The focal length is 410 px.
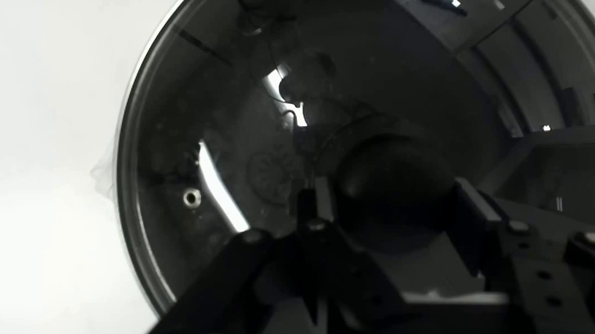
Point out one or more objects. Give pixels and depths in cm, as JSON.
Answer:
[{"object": "dark knob", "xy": [393, 164], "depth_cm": 16.0}]

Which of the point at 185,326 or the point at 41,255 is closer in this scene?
the point at 185,326

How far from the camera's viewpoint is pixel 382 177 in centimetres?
15.9

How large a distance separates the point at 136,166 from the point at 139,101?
3.5 centimetres

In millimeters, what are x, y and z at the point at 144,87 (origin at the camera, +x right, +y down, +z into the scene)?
(-78, -41, 211)

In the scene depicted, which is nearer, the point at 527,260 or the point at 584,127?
the point at 527,260

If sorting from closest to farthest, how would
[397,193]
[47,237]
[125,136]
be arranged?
[397,193] → [125,136] → [47,237]

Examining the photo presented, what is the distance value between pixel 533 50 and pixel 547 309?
0.644ft

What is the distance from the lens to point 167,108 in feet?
0.77

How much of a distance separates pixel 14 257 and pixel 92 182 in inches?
3.62

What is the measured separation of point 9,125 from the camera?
33.8 cm

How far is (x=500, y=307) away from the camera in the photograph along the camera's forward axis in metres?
0.09

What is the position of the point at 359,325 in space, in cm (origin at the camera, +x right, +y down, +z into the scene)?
(1.3, 3.2, 8.4)

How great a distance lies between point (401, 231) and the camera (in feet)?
0.52

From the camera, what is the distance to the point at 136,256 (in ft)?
0.71

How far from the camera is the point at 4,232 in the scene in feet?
1.14

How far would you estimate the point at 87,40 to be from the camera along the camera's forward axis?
1.076 feet

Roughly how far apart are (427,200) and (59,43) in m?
0.31
